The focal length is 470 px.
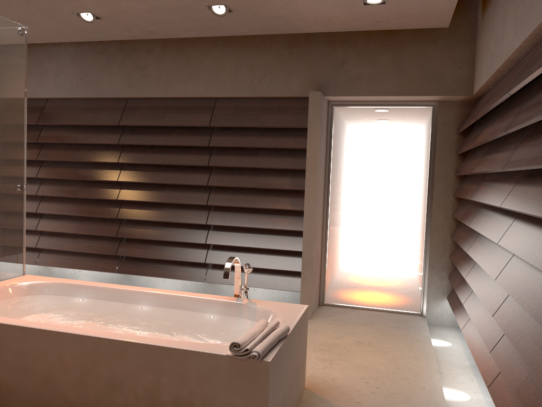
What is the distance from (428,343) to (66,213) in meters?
3.76

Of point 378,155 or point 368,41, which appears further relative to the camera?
point 378,155

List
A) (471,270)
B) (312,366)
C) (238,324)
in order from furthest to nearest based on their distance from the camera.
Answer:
(471,270) → (312,366) → (238,324)

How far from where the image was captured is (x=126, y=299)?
298cm

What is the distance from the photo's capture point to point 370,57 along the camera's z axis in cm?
417

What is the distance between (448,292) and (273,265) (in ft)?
5.34

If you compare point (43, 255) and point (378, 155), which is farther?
point (43, 255)

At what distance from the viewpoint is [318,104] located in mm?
4054

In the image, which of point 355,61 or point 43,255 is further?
point 43,255

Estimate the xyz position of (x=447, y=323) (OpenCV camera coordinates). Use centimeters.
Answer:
(164, 111, 435)

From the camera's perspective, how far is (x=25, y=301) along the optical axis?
9.62ft

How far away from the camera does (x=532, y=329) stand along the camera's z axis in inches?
75.5

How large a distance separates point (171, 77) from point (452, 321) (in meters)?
3.57

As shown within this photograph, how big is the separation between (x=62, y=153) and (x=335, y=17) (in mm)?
3152

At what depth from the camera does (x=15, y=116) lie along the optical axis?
3131mm

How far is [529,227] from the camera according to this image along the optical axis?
6.84 feet

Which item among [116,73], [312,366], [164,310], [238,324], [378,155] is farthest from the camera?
[116,73]

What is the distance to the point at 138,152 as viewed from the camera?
4.77 meters

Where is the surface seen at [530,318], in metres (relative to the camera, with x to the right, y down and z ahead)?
(1.11, 0.49, 2.00)

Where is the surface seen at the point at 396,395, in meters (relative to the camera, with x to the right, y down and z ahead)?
(0.74, 1.13, 2.76)

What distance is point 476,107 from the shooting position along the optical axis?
3.87 m

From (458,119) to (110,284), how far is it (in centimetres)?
325

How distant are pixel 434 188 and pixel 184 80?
2615 mm
